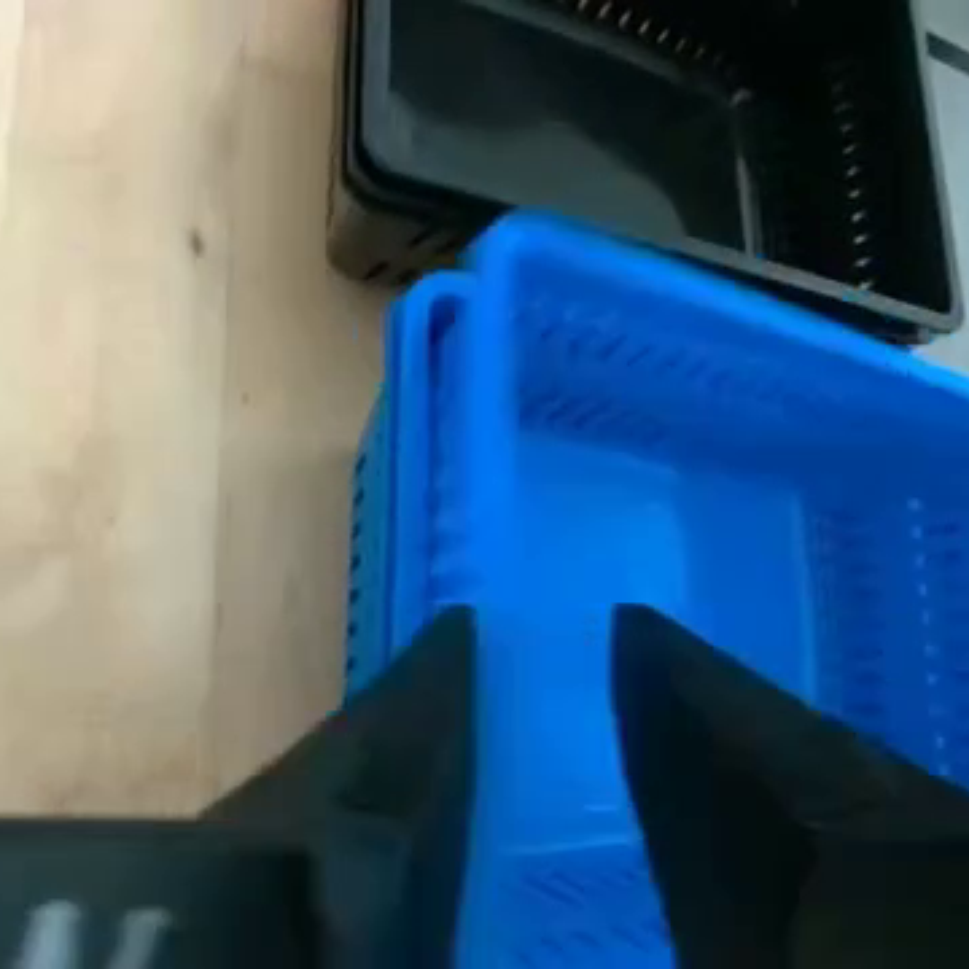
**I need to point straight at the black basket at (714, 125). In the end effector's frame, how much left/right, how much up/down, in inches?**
right by 2.7; up by 2.6

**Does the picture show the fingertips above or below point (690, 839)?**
above

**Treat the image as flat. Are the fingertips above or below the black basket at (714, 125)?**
below

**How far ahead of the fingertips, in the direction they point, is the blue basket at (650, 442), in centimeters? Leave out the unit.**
9.9

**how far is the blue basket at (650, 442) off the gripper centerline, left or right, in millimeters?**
right by 33

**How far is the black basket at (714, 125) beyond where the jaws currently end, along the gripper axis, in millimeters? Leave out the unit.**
197

